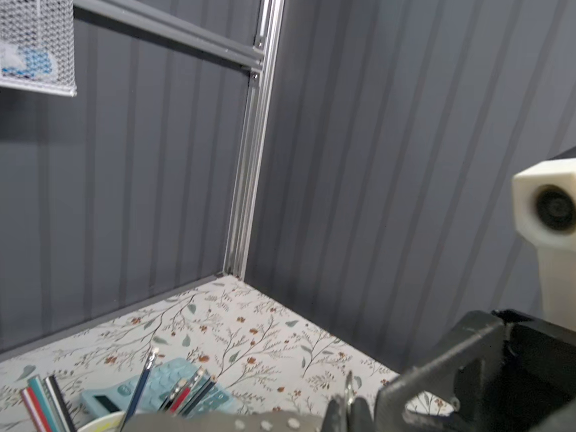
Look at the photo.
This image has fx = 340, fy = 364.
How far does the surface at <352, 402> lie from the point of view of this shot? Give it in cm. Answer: Approximately 8.7 cm.
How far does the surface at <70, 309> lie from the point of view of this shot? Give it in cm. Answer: Approximately 61.7 cm.
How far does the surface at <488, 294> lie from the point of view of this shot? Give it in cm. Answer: Approximately 52.7 cm.
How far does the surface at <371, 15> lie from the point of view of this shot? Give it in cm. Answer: Approximately 59.7 cm.
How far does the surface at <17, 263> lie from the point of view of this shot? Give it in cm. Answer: Approximately 53.9 cm.
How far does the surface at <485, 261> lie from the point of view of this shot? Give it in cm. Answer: Approximately 52.3 cm.
